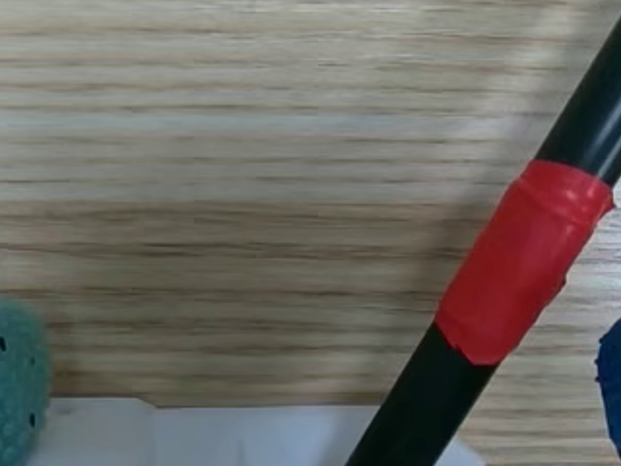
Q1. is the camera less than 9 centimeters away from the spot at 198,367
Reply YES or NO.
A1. NO

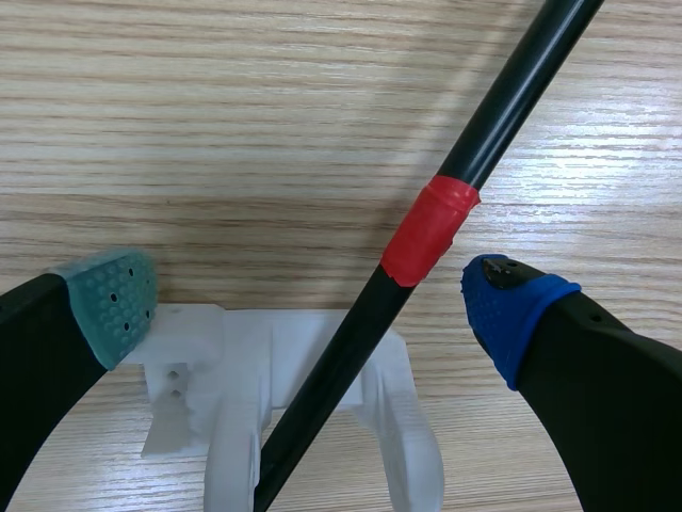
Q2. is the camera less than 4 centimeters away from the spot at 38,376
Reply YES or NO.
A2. NO

